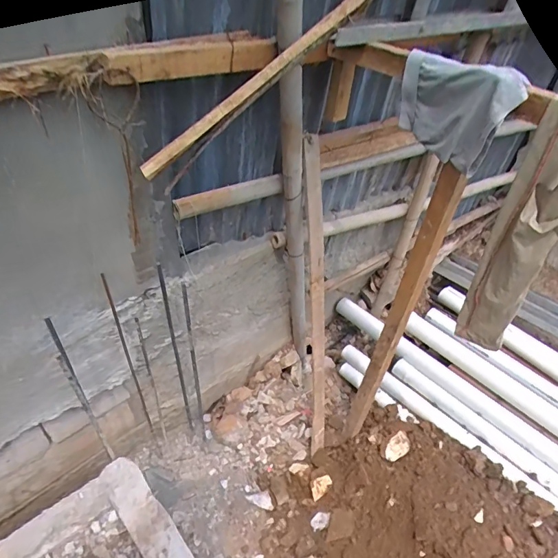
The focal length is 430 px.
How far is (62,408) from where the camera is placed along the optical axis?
3.914ft

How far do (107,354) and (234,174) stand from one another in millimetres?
622

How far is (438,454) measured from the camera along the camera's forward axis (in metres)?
1.513

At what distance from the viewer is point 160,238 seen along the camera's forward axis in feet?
3.651

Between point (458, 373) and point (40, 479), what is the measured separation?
1.526m

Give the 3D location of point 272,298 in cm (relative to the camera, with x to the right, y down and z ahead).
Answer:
(-2.5, 7.4, 161.1)

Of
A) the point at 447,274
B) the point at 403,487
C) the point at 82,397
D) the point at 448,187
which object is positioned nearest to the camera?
the point at 448,187

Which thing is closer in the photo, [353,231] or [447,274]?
[353,231]

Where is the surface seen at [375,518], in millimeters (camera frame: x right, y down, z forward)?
(310, 769, 1373)

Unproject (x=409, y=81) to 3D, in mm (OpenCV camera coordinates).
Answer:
(267, -402, 871)

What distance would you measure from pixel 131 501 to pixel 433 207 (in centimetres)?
107.9

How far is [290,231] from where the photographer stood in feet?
4.598

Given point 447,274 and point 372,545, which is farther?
point 447,274

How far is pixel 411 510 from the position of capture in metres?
1.329

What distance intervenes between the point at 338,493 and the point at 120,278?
1.019 metres

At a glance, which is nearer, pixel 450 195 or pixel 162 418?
pixel 450 195

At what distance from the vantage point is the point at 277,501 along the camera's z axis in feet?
5.006

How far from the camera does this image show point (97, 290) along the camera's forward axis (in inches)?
42.96

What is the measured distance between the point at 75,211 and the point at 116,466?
0.718 metres

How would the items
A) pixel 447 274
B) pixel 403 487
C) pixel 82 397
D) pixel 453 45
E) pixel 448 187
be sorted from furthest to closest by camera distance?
pixel 447 274 > pixel 403 487 > pixel 453 45 > pixel 82 397 > pixel 448 187

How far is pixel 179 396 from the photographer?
1.592 metres

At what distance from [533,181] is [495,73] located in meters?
0.210

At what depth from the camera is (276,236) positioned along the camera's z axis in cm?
141.5
